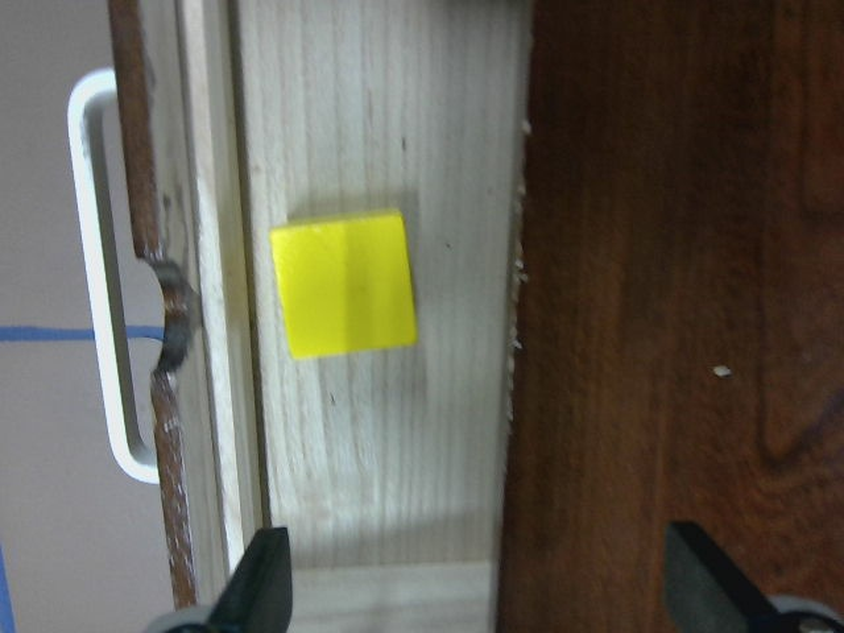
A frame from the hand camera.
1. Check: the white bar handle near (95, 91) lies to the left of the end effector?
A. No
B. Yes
B. Yes
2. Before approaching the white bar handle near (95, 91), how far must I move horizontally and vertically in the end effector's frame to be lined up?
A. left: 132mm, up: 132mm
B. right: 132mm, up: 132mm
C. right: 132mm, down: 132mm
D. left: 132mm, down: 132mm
A. left: 132mm, up: 132mm
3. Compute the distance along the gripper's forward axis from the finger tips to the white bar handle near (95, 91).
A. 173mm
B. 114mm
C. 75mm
C. 75mm
